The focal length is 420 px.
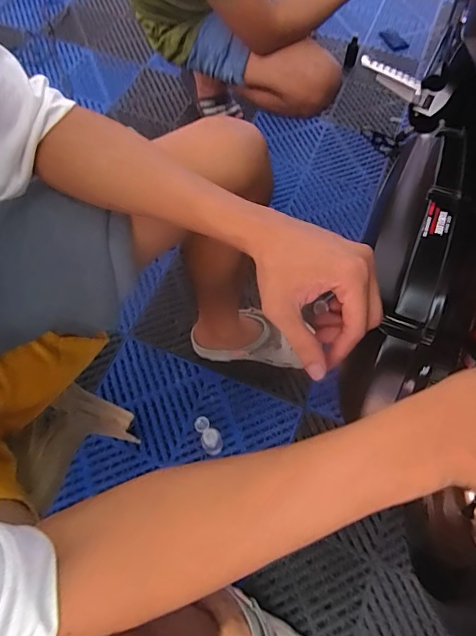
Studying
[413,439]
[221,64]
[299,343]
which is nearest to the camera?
[413,439]

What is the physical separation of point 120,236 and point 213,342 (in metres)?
0.44

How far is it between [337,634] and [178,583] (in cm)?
62.1

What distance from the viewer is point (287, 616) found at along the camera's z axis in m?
0.73

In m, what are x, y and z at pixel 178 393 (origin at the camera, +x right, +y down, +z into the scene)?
(-0.117, 0.150, 0.866)

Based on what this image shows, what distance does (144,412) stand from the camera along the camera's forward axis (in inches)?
33.57

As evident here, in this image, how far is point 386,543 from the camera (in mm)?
755

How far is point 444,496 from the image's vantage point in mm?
610

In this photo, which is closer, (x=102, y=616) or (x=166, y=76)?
(x=102, y=616)

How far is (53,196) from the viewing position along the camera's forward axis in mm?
417

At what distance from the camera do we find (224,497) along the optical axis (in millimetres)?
271

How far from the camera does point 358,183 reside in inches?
42.69

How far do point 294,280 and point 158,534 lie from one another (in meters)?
0.18

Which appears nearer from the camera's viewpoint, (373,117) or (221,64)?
(221,64)

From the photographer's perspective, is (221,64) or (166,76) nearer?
(221,64)

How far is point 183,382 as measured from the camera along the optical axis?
87.3cm

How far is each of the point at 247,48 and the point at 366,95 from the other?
0.57 metres

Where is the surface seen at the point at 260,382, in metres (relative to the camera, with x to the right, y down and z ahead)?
(0.048, 0.130, 0.872)

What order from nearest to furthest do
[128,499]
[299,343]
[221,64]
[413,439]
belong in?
[413,439]
[128,499]
[299,343]
[221,64]

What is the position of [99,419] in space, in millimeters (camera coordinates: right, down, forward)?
(-223, 162, 705)

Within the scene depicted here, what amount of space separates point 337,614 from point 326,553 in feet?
0.28

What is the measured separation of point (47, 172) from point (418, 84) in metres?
0.54

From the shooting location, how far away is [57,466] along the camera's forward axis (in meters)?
0.58
